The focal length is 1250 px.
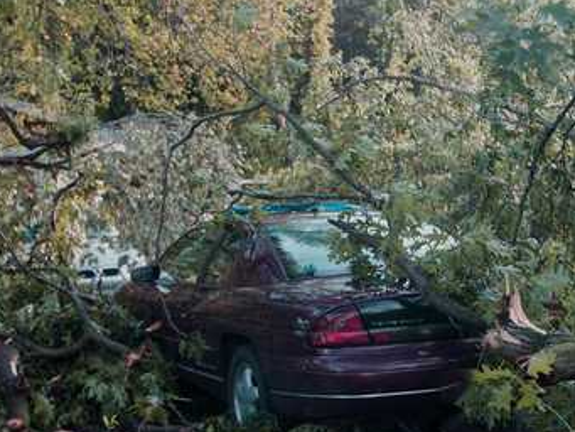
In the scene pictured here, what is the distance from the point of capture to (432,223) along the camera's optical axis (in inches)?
279

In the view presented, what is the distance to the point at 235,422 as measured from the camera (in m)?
8.12

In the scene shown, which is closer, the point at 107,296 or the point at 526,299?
the point at 526,299

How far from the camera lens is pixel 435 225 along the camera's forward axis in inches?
279

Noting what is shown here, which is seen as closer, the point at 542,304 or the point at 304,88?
the point at 542,304

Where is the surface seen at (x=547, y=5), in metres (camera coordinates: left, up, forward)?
(-0.95, 0.76, 4.55)

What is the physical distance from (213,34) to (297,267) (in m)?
3.40

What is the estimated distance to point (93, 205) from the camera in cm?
974

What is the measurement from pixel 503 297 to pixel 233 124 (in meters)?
3.07

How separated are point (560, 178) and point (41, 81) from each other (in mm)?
4524

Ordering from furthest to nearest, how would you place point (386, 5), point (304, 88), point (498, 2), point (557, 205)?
point (386, 5)
point (304, 88)
point (557, 205)
point (498, 2)

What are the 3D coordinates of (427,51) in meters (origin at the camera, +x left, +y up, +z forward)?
(-1.43, 1.68, 12.76)

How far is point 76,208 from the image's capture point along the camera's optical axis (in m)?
9.76

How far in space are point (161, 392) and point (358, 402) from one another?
210 cm

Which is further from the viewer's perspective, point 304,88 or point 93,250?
point 93,250

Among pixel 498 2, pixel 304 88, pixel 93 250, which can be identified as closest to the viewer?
pixel 498 2

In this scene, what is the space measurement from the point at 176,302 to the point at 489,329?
339 cm

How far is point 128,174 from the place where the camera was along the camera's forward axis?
9586 mm

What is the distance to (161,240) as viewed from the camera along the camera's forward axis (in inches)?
365

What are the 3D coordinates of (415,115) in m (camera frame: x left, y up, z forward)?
(-0.83, 0.65, 8.11)

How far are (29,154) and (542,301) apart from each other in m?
4.82

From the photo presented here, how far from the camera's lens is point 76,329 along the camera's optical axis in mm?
9610

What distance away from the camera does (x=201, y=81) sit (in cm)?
1118
